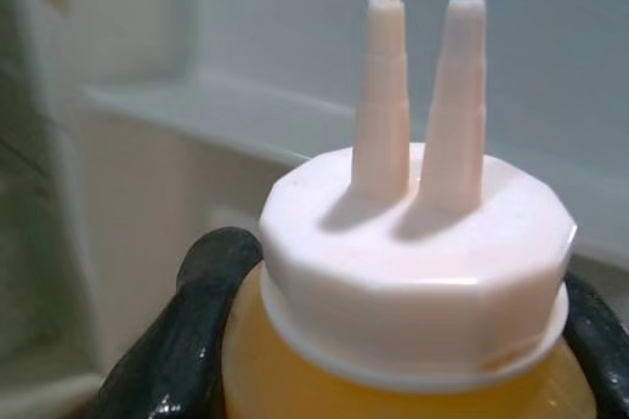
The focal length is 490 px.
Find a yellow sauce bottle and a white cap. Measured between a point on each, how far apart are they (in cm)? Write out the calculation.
Yellow sauce bottle: pixel (407, 389), depth ≈ 5.4 cm
White cap: pixel (418, 255), depth ≈ 5.4 cm
Offset in the image plane ≈ 1.5 cm
Depth offset = 5.4 - 5.4 = 0.0 cm
Total distance = sqrt(offset in the image plane^2 + depth offset^2) = sqrt(1.5^2 + 0.0^2) = 1.5 cm
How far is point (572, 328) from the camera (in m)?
0.066
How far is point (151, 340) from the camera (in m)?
0.062
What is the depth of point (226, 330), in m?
0.063
